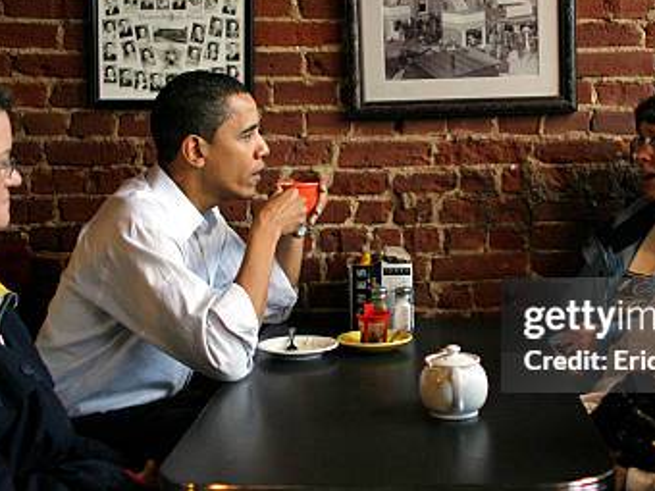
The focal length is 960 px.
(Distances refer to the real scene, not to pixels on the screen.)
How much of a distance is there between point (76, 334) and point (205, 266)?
14.9 inches

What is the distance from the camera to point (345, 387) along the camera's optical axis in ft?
5.91

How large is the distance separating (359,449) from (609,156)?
148 centimetres

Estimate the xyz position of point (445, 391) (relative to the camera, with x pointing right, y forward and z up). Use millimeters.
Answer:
(191, 1544, -235)

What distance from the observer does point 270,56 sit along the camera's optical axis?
2.65 metres

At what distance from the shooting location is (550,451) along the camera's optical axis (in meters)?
1.42

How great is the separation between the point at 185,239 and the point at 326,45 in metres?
0.81

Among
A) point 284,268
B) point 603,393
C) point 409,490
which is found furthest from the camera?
point 284,268

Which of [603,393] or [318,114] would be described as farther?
[318,114]

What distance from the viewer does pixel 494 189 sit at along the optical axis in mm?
2659

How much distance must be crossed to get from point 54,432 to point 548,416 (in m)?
0.80

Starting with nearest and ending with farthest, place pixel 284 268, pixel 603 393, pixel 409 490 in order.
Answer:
1. pixel 409 490
2. pixel 603 393
3. pixel 284 268

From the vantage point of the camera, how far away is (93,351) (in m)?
2.06

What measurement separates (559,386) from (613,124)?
104 cm

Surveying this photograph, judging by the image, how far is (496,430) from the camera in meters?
1.53

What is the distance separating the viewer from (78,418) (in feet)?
6.62

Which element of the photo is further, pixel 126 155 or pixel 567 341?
pixel 126 155

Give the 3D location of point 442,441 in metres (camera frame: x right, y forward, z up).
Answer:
(0.18, 1.48, -0.30)

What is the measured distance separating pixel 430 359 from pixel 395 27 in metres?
1.26

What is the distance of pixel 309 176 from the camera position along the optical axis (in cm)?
269

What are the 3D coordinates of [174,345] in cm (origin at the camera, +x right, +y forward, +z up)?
(-29, 187, -19)

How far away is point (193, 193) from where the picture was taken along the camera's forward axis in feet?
7.36

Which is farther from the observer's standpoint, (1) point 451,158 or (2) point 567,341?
(1) point 451,158
